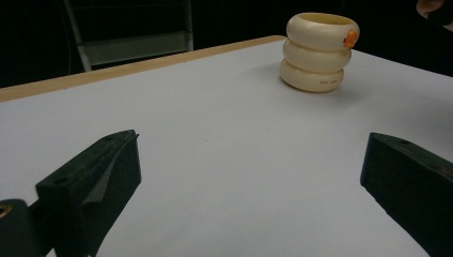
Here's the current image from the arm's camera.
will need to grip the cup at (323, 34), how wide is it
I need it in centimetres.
9.6 centimetres
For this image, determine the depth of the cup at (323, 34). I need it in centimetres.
30.7 centimetres
